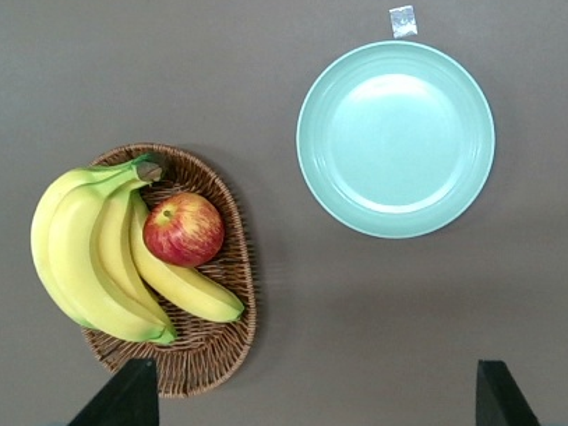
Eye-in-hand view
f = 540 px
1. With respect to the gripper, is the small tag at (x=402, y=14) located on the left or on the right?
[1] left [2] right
[2] right
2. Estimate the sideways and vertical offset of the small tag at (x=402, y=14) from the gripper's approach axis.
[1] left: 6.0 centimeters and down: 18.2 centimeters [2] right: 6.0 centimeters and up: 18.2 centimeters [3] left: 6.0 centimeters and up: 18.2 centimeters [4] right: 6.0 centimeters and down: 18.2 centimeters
[2] right: 6.0 centimeters and up: 18.2 centimeters
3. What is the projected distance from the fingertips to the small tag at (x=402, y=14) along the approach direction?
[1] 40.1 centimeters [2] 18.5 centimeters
[1] 40.1 centimeters
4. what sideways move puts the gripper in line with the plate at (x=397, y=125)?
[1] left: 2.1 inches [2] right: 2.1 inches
[2] right: 2.1 inches
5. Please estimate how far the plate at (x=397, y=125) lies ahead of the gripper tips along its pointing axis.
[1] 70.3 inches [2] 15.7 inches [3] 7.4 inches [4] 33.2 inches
[2] 15.7 inches
